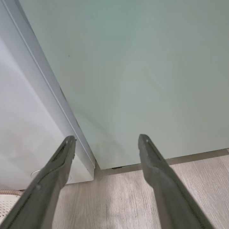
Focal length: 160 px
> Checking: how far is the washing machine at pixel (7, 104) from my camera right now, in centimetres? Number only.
24.2
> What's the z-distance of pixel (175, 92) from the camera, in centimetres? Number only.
27.3
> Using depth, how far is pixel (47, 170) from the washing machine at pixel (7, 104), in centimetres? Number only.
22.5
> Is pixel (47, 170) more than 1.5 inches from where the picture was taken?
yes
